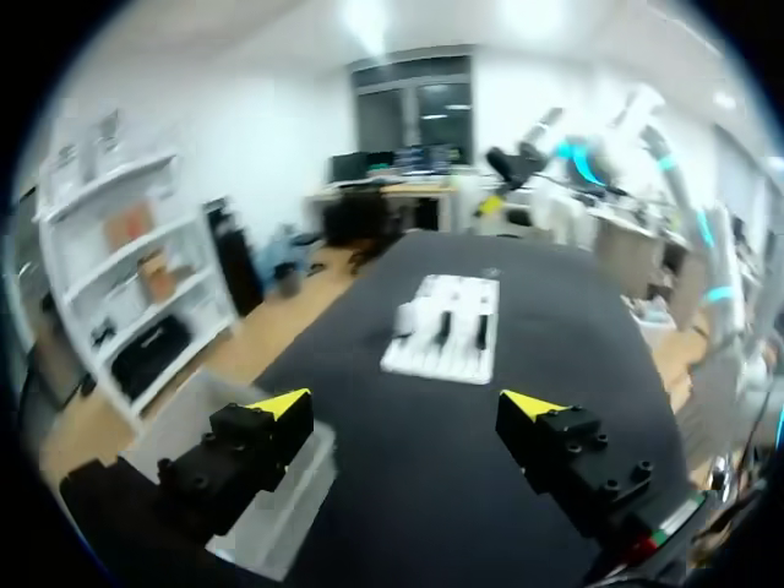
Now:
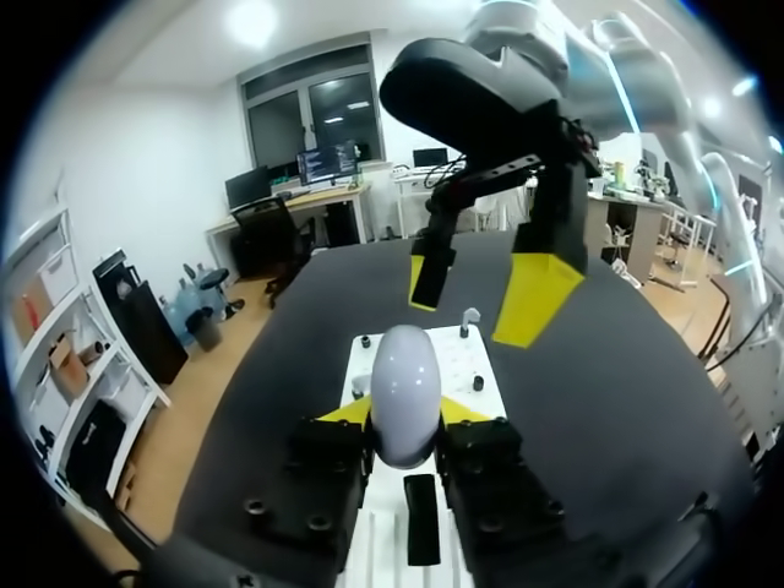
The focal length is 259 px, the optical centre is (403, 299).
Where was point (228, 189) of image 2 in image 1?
[330, 164]
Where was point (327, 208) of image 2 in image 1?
[419, 200]
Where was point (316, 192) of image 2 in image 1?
[410, 185]
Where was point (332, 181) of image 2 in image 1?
[426, 177]
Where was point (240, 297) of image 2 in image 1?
[324, 261]
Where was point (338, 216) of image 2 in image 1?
[427, 209]
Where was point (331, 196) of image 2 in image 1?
[423, 190]
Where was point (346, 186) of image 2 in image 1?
[437, 184]
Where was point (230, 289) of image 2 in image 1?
[316, 252]
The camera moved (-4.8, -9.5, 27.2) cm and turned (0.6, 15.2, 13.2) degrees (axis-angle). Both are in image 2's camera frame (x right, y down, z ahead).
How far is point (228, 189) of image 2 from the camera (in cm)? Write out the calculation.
Same point in image 1: (330, 164)
Lens distortion: too large to triangulate
Depth by eye: about 213.2 cm
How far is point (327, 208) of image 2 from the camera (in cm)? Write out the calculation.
Same point in image 1: (419, 200)
Lens distortion: small
With the camera's turn undone = (419, 200) rotated by (-0.6, -15.2, -13.2) degrees = (327, 207)
Disparity in y = 207 - 208 = -1 px, too small to triangulate
Depth by eye: about 215.8 cm
